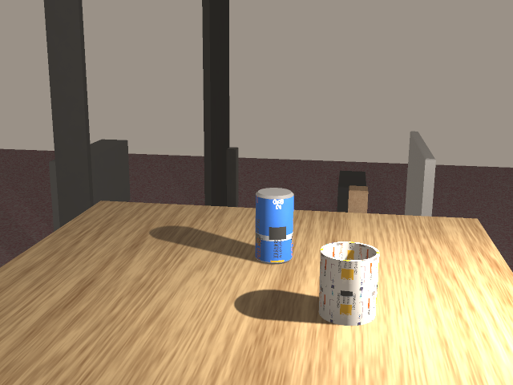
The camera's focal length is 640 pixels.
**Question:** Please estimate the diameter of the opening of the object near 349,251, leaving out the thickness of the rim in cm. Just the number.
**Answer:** 7.4

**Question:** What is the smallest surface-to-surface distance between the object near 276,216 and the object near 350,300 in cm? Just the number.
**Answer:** 17.1

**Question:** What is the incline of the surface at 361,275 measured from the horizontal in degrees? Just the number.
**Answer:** 90

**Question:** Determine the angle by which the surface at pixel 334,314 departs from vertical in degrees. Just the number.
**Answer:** 1

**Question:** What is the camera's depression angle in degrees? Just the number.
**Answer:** 14

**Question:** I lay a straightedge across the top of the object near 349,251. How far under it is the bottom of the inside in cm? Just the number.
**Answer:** 9.2

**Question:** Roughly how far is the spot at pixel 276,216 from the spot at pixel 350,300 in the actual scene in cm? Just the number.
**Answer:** 25.5

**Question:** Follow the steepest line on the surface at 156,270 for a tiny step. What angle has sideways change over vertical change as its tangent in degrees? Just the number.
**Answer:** 90

